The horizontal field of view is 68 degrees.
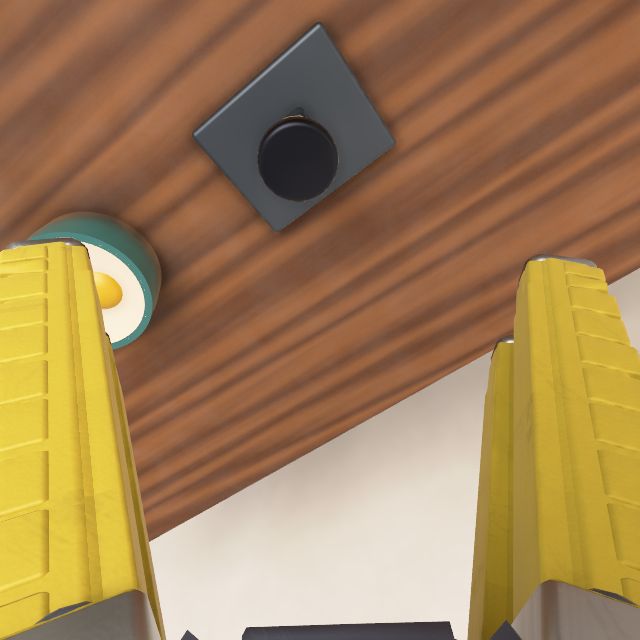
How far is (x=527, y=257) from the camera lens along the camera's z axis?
434mm

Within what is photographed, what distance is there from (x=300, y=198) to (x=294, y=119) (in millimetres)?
49

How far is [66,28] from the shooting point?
31.3 cm

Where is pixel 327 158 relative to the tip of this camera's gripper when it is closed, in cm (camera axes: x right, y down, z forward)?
(0.8, -9.8, 15.3)

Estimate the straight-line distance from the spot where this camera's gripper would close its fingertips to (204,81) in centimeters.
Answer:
26.4

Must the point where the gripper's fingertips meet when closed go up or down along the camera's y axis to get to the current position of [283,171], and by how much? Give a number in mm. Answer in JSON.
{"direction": "up", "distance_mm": 91}

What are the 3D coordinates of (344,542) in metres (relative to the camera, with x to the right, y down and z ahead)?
(0.041, 0.371, 0.788)

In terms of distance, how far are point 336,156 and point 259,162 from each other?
0.049 meters

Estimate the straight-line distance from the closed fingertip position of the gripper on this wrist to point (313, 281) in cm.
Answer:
28.8

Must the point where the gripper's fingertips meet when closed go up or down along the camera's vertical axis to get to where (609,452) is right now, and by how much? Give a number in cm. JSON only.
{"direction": "down", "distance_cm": 2.5}

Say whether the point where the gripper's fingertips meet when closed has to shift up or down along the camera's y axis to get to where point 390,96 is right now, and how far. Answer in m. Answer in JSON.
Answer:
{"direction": "up", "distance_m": 0.162}

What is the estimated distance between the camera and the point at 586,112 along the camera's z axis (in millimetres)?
366

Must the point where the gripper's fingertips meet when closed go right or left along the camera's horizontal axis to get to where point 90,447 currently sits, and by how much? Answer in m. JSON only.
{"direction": "left", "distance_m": 0.033}

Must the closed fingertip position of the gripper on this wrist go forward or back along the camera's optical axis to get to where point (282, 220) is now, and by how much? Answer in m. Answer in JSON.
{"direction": "forward", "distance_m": 0.239}

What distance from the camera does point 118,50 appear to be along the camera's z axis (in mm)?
322

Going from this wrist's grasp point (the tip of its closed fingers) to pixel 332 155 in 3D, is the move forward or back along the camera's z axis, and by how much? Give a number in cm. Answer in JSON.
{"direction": "forward", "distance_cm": 15.2}

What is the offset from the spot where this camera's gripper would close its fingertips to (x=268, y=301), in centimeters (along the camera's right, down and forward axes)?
(-4.5, -1.3, 29.5)

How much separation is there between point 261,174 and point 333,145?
0.161 feet

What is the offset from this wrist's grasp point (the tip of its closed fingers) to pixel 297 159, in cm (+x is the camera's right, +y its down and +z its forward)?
(-1.1, -9.7, 15.2)

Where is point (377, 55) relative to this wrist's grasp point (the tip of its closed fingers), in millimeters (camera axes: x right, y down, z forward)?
(44, -183, 188)
